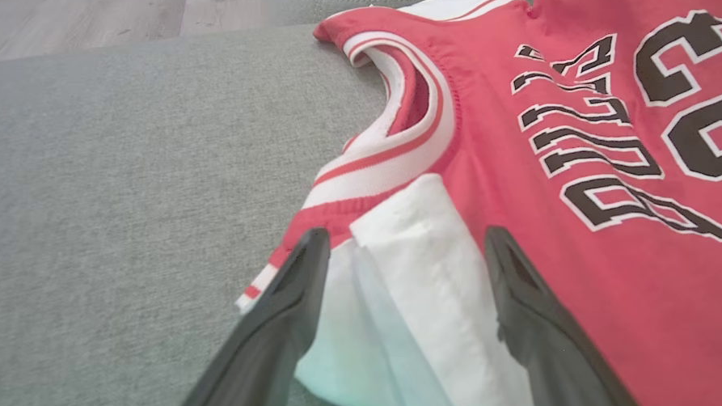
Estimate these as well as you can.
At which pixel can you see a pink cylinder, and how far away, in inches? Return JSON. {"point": null, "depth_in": null}
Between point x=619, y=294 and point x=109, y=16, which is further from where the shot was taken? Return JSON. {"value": "point x=109, y=16"}
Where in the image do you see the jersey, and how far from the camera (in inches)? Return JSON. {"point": [679, 222], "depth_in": 5.6}
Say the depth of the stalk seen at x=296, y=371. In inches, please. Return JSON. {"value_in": null}
